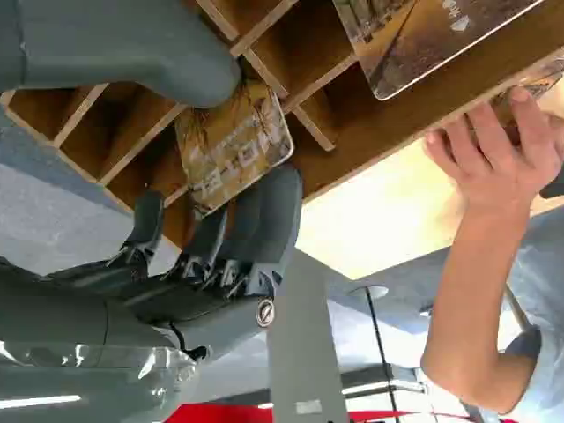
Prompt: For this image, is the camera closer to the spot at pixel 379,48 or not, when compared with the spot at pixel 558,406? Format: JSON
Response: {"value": true}

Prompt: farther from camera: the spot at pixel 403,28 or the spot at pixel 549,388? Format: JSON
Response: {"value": "spot at pixel 549,388"}

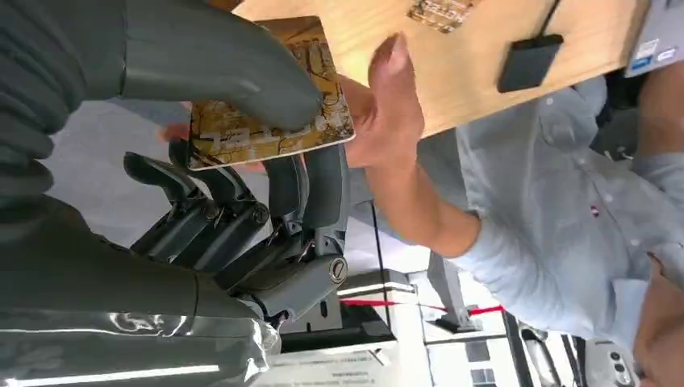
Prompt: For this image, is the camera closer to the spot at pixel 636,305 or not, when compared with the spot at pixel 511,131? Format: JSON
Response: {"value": true}

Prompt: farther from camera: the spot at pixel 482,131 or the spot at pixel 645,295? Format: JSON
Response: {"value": "spot at pixel 482,131"}

